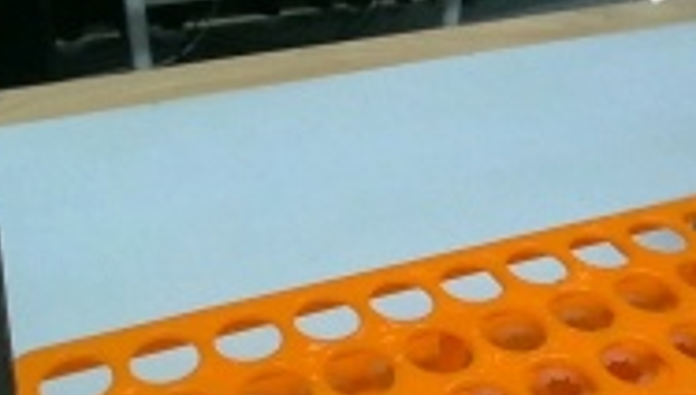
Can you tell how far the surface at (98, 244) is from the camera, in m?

0.34 meters

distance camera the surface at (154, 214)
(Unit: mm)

355 millimeters

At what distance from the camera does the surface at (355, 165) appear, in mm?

395 millimeters

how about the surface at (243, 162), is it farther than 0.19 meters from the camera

Yes

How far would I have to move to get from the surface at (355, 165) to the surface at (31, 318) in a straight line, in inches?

7 inches

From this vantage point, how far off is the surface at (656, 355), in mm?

213 millimeters

